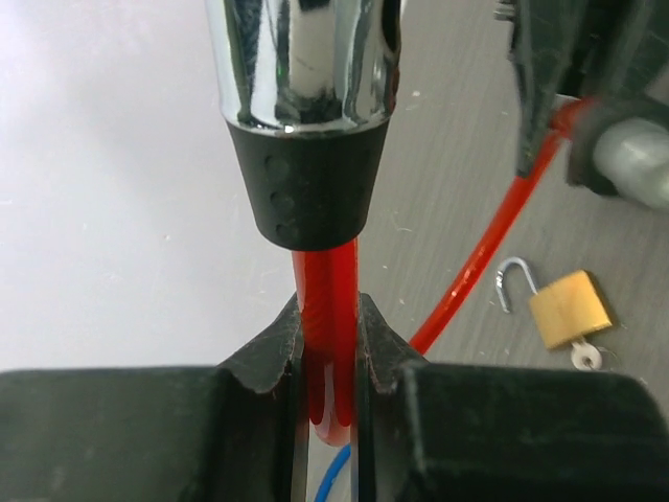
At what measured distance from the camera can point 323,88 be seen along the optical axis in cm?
5.8

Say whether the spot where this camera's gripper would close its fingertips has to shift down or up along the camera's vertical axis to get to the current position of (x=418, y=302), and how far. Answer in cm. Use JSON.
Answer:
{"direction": "down", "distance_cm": 3.5}

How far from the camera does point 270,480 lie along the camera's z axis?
0.065 metres

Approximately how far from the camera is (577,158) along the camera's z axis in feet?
0.471

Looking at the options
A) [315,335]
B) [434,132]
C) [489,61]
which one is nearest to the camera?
[315,335]

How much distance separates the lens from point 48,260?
0.517m

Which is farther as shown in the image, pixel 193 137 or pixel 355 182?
pixel 193 137

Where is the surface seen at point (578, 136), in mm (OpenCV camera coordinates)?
(85, -41, 142)

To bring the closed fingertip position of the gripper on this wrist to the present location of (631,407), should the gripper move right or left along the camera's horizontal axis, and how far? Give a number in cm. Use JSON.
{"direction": "right", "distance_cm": 2.6}

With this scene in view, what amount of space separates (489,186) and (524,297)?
0.365 feet

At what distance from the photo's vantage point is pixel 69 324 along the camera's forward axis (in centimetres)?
54.3

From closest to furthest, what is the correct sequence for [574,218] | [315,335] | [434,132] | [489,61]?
[315,335]
[574,218]
[489,61]
[434,132]

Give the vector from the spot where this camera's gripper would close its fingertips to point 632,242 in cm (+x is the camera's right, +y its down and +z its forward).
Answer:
(19.4, -2.4, 11.1)

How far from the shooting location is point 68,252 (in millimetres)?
523

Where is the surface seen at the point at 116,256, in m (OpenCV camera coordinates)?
(-0.293, 0.005, 0.547)

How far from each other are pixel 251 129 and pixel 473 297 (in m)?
0.341

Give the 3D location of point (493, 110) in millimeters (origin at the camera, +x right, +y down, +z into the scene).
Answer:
(153, -137, 392)

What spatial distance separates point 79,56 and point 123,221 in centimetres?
20.1

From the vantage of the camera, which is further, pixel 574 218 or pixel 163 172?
pixel 163 172

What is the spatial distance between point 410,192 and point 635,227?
252 millimetres

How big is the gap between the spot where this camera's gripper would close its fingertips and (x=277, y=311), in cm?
52.3

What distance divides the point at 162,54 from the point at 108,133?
121 millimetres

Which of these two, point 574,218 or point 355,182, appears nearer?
point 355,182

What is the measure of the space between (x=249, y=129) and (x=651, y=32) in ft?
0.486

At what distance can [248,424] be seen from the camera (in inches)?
1.94

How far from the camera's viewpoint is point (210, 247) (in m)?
0.594

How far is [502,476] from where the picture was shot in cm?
3.0
